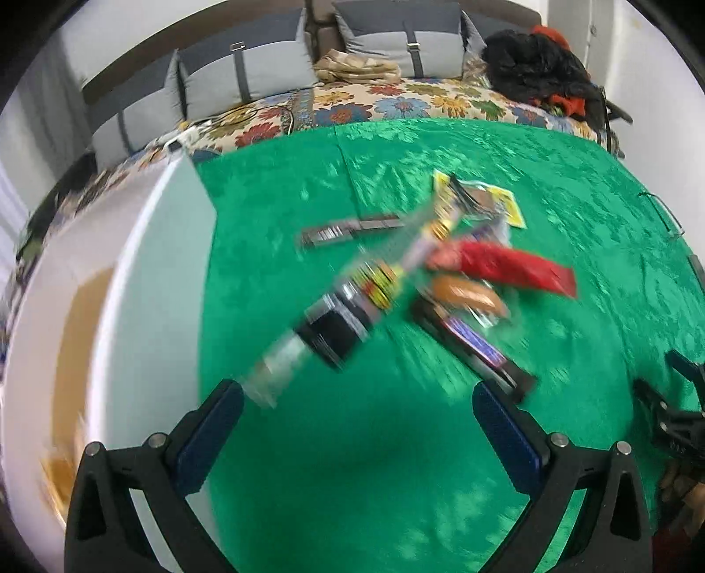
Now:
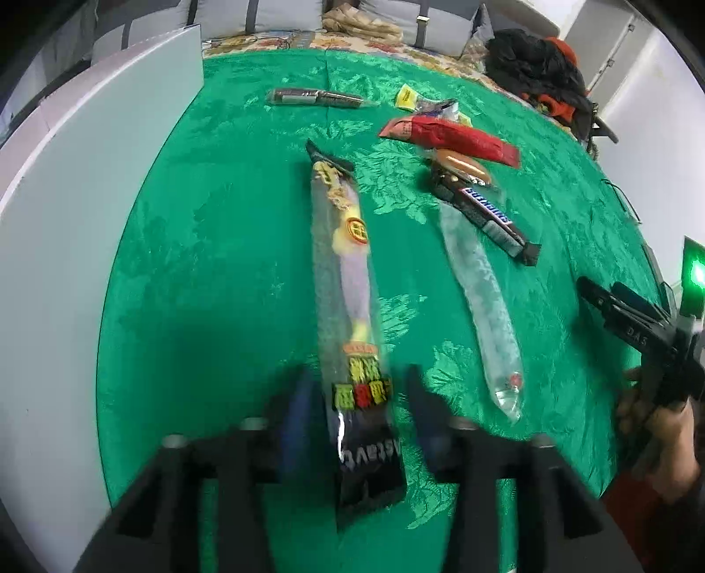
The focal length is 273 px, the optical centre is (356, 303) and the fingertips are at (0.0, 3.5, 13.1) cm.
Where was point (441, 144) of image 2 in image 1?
[492, 277]
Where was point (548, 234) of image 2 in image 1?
[605, 338]
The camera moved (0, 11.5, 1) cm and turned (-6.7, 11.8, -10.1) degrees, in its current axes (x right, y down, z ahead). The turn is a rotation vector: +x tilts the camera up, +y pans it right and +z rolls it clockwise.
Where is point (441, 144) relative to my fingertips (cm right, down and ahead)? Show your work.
Same point in image 1: (492, 277)
Lens distortion: too large to triangulate
Depth ≈ 20.9 cm
Right of the camera ≈ 7.8 cm
Down from the camera ≈ -14.5 cm
From the fingertips = (right, down, depth) − fingertips = (7.8, -14.5, 20.9) − (0.0, 3.5, 13.1) = (7.8, -18.0, 7.8) cm
Is that point where the fingertips would close? no
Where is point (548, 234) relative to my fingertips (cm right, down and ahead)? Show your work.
Same point in image 1: (605, 338)
Lens distortion: too large to triangulate
Depth ≈ 21.4 cm
Right of the camera ≈ 19.0 cm
Down from the camera ≈ -6.8 cm
From the fingertips = (right, down, depth) − fingertips = (19.0, -6.8, 21.4) − (0.0, 3.5, 13.1) = (19.0, -10.3, 8.3) cm
Is that point where the fingertips would close? no
